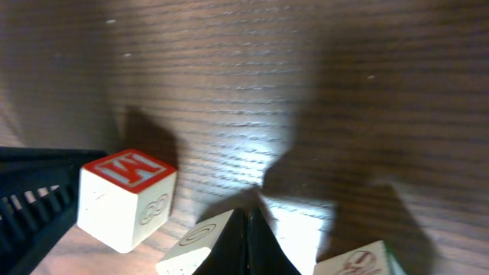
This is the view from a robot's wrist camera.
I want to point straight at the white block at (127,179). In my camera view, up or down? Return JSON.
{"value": "up"}

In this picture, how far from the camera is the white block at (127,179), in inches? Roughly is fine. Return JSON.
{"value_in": 4}

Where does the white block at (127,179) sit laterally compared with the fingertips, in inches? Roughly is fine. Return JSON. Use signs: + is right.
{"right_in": -2}

